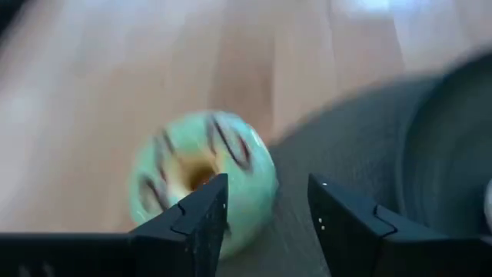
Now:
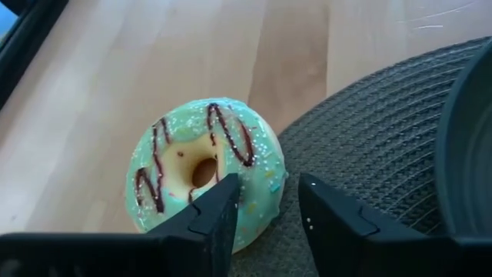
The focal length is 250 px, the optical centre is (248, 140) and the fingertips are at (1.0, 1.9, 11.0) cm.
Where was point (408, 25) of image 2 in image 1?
[338, 61]
